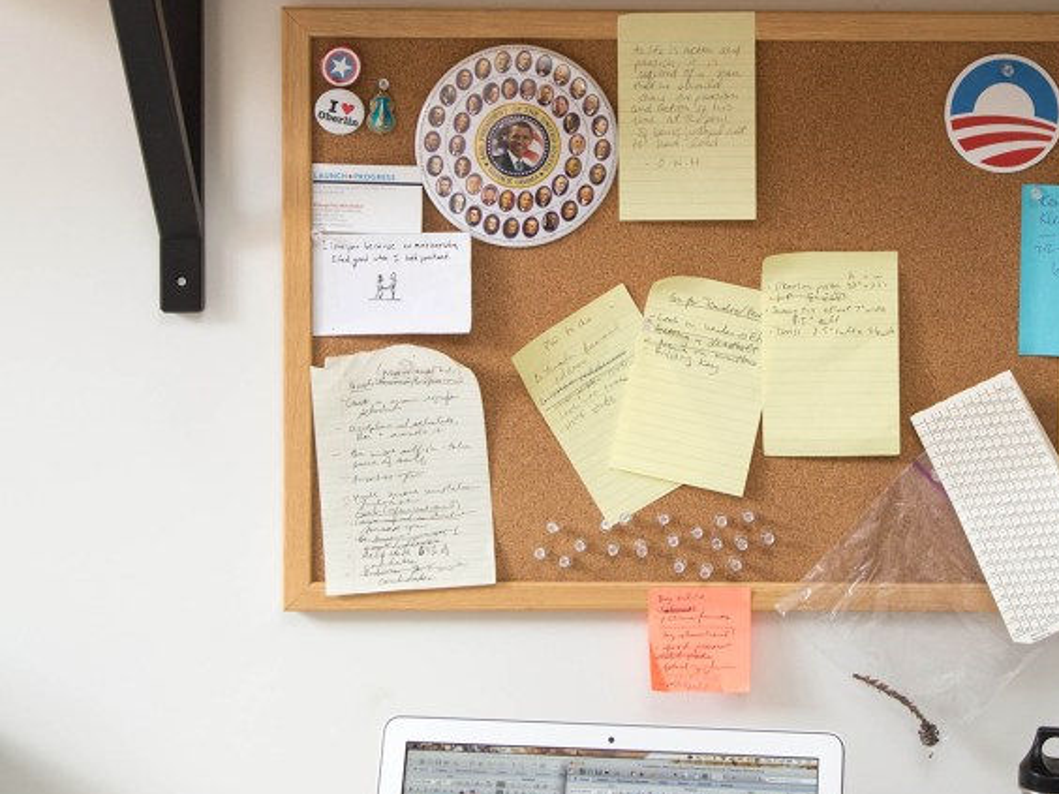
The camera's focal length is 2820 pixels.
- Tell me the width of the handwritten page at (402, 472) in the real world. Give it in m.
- Around 0.12 m.
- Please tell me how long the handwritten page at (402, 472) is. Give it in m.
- Around 0.18 m.
